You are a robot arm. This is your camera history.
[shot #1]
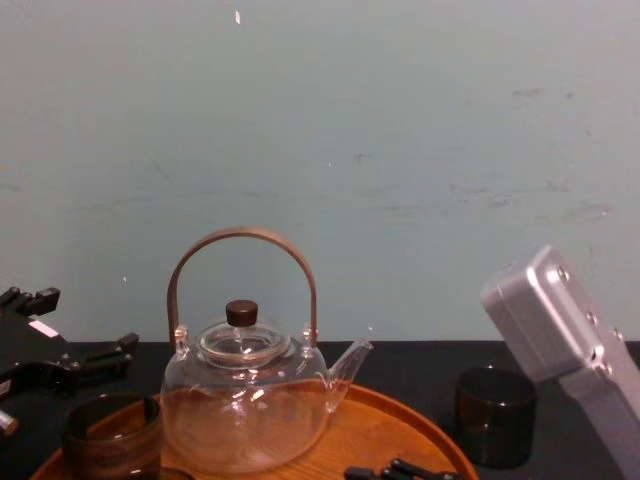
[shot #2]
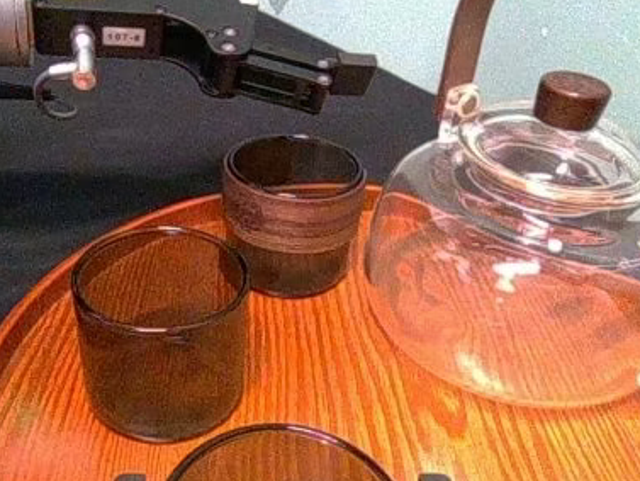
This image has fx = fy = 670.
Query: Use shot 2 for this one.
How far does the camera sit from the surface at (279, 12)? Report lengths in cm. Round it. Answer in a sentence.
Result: Seen from the camera, the surface at (279, 12) lies at a depth of 82 centimeters.
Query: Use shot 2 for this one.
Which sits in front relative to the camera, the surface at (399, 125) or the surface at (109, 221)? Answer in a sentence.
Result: Of the two, the surface at (399, 125) and the surface at (109, 221), the one nearest the camera is the surface at (109, 221).
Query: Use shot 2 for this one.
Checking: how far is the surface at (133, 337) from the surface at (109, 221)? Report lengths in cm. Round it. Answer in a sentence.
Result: The vector from the surface at (133, 337) to the surface at (109, 221) has a length of 18 centimeters.
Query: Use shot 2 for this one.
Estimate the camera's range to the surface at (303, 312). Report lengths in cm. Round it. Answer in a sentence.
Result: Seen from the camera, the surface at (303, 312) lies at a depth of 34 centimeters.
